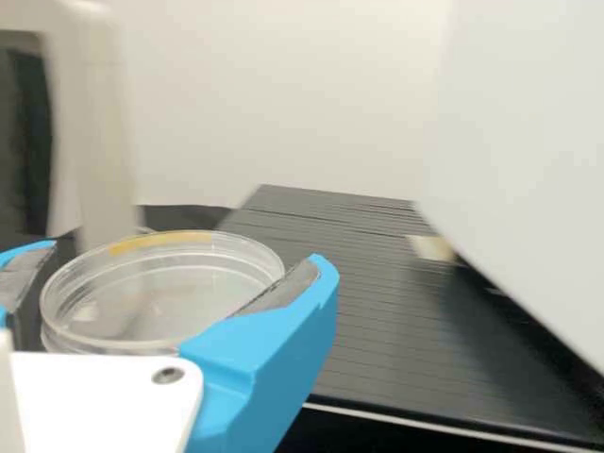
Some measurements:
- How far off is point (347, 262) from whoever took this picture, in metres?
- 0.486 metres
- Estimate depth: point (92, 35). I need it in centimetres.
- 24.5 centimetres
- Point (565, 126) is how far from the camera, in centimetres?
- 31.4 centimetres
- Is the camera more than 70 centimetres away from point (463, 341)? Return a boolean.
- False
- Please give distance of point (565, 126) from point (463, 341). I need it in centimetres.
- 18.3 centimetres
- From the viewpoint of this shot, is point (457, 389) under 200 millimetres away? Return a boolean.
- False
